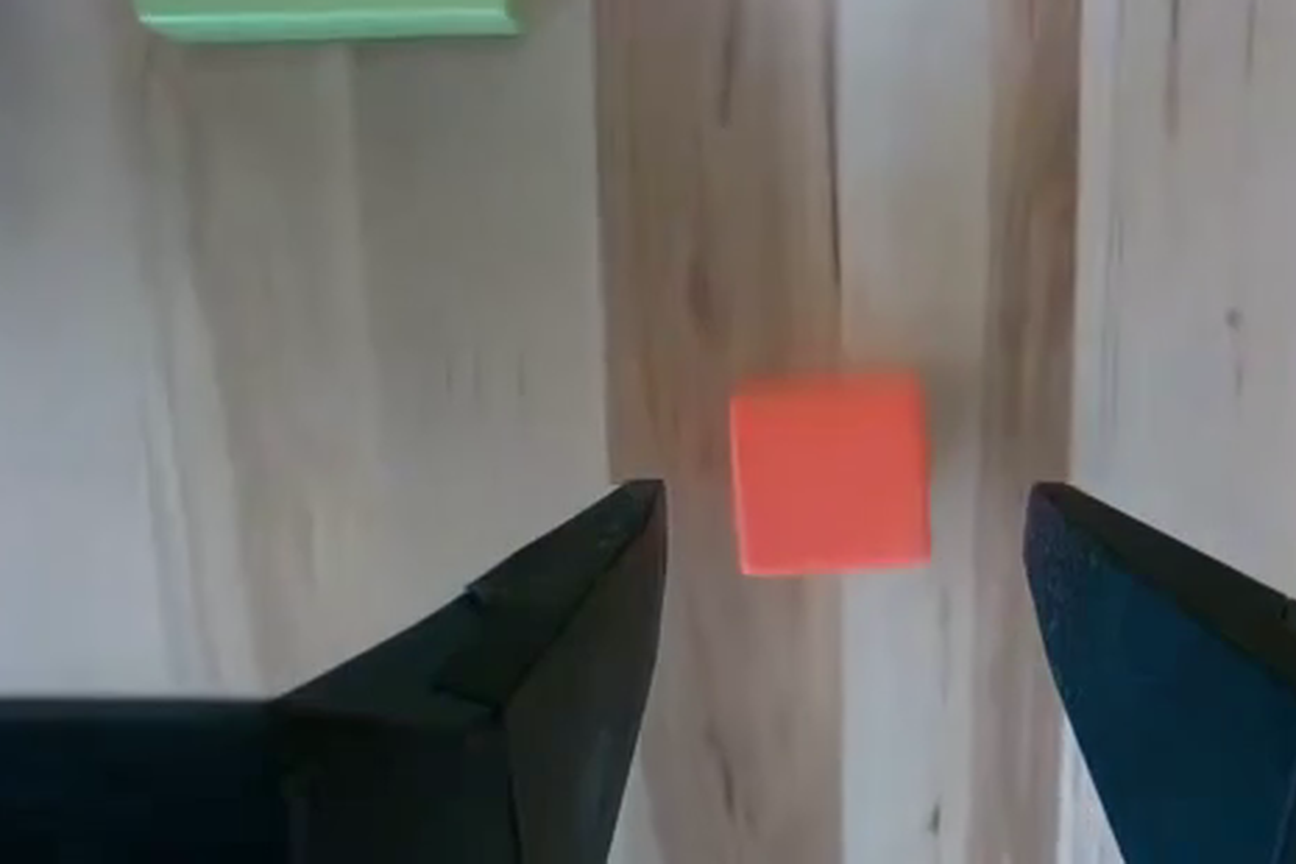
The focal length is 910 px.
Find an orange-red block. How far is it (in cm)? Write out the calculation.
Pixel: (826, 430)
Edge pixels: (825, 376), (836, 571)
Apparent size = √((836 − 825)² + (571 − 376)²) = 195 px
Actual size ≈ 3.2 cm
Depth = focal length × actual size / apparent size = 910 × 3.2 / 195 = 14.9 cm
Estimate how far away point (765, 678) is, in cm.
17.9
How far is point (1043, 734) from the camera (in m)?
0.181
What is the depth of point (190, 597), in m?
0.175
